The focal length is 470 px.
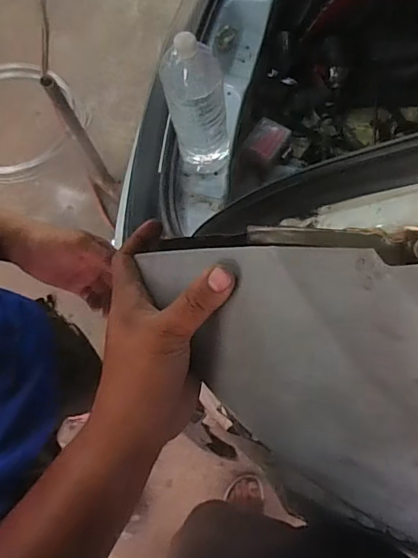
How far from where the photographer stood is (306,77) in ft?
3.62

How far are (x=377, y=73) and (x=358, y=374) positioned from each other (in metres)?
1.02

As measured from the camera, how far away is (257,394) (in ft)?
1.12

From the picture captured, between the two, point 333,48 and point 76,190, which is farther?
point 76,190

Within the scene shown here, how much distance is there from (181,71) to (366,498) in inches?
22.71

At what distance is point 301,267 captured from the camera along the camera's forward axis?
0.30 m

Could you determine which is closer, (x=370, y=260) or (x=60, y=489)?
(x=370, y=260)

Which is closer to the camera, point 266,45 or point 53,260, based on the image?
point 53,260

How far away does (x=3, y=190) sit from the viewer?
153.4 centimetres

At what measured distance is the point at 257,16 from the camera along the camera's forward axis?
1.00 m

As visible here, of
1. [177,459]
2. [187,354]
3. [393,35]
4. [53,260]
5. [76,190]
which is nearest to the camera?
[187,354]

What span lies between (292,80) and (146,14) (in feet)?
3.24

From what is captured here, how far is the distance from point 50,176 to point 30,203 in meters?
0.14

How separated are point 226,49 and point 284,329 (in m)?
0.88

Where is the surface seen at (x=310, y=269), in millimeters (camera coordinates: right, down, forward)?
(66, -7, 298)

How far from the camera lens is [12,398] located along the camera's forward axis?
1.990 ft

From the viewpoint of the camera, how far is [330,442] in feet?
1.06

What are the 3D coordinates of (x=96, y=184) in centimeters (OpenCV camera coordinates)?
(-37.7, -32.5, 160.4)

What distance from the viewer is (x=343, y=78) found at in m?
1.09

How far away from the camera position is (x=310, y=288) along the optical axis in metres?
0.30

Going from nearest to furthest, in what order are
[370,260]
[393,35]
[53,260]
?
[370,260]
[53,260]
[393,35]

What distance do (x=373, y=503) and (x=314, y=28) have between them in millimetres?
1071

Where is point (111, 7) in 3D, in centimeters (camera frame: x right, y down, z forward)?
(-37.9, -106.6, 178.3)
